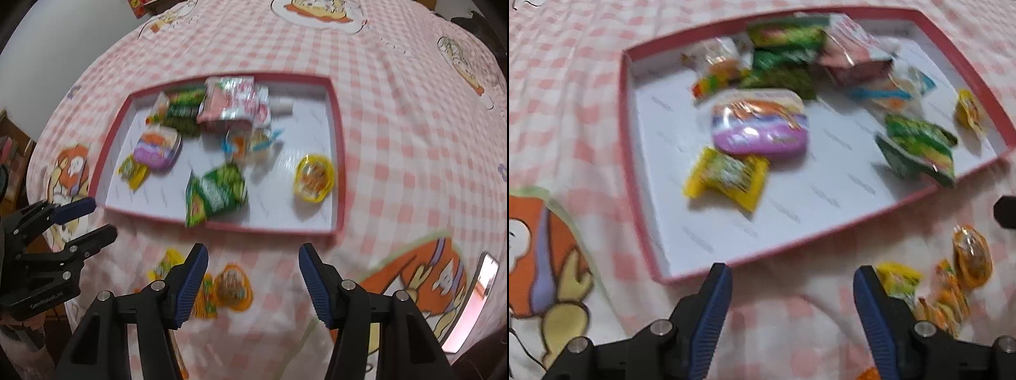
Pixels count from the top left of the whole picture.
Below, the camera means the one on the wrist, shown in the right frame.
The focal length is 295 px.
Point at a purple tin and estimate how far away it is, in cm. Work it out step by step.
Location: (761, 129)
Edges: (710, 125), (808, 123)
Apparent size = √((808 - 710)² + (125 - 123)²) = 98 px
Real size ≈ 6.0 cm
Distance = focal length × real size / apparent size = 295 × 6.0 / 98 = 18.1 cm
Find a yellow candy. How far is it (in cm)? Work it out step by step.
Location: (729, 177)
Edges: (692, 170), (764, 187)
Apparent size = √((764 - 692)² + (187 - 170)²) = 74 px
Real size ≈ 4.3 cm
Distance = focal length × real size / apparent size = 295 × 4.3 / 74 = 17.1 cm
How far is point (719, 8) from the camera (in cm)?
25.6
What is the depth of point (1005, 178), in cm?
20.6
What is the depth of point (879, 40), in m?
0.227
